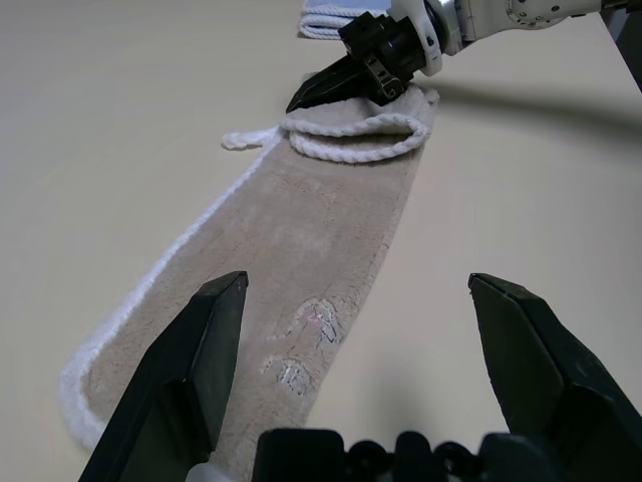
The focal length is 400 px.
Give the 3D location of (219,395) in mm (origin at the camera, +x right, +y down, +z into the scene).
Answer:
(-24, 35, 90)

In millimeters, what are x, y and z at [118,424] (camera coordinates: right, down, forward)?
(-34, 30, 64)

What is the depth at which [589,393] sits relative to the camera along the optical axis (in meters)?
0.069

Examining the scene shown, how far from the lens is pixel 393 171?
259 mm

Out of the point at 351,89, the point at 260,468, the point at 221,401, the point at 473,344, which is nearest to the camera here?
the point at 260,468

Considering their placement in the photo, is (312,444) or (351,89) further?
(351,89)

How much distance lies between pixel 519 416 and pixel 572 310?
0.434 ft

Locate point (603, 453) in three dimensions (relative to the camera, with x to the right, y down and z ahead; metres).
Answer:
(0.048, 0.036, 0.067)

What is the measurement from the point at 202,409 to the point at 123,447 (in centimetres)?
1.9

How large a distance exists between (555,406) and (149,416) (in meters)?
0.074

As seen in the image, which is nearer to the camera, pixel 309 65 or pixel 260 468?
pixel 260 468

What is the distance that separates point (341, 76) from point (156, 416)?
0.901ft

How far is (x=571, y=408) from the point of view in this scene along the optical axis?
7.1 cm

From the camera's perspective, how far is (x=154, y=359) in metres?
0.077

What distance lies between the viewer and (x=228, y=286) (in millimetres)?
106

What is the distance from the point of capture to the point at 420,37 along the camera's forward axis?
0.275 meters

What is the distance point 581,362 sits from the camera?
75mm

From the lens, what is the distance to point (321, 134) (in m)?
0.268

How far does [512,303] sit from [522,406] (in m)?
0.023

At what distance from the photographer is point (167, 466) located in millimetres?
71

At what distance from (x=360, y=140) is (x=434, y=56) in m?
0.086

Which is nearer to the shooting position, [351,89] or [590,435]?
[590,435]

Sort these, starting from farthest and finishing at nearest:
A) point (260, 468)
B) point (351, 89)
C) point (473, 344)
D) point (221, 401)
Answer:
point (351, 89) > point (473, 344) > point (221, 401) > point (260, 468)
